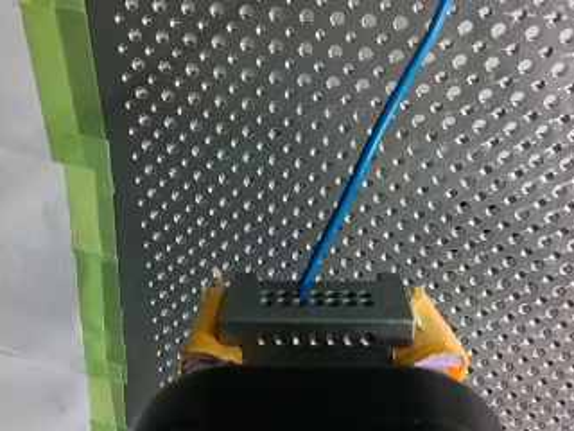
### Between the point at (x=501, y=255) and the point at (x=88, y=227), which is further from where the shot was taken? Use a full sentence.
Of the pair the point at (x=88, y=227) and the point at (x=501, y=255), the one farther out is the point at (x=88, y=227).

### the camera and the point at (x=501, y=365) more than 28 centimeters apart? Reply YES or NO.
YES

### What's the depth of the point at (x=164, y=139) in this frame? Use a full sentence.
The point at (x=164, y=139) appears at a camera distance of 41.4 centimeters.

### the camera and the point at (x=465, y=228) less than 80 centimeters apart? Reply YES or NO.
YES

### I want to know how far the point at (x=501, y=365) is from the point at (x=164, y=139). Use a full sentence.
The distance of the point at (x=501, y=365) from the point at (x=164, y=139) is about 32.7 centimeters.

